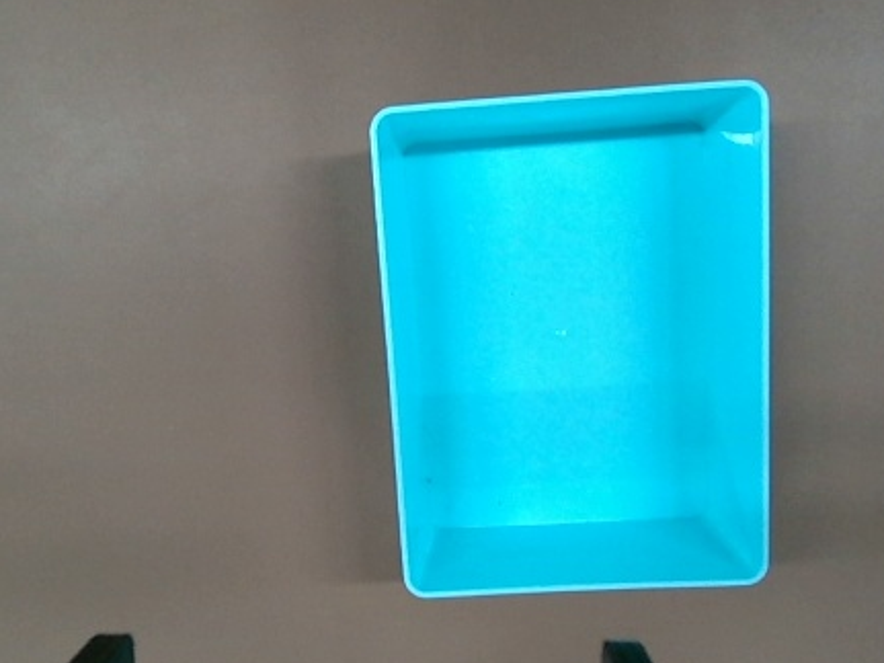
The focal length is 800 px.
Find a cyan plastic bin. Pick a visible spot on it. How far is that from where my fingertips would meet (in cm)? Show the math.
Where the fingertips would meet: pixel (374, 653), depth ≈ 16.4 cm
Cyan plastic bin: pixel (575, 239), depth ≈ 60.1 cm
Forward = object depth − fingertip depth = 60.1 − 16.4 = 43.7 cm
Right of the fingertips ≈ 12.3 cm
Down from the fingertips ≈ -15.4 cm
Straight-line distance = √(forward² + right² + down²) = √(43.7² + 12.3² + (-15.4)²) = 47.9 cm
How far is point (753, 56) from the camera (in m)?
0.57
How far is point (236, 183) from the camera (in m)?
0.61
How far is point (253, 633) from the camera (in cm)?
66.8
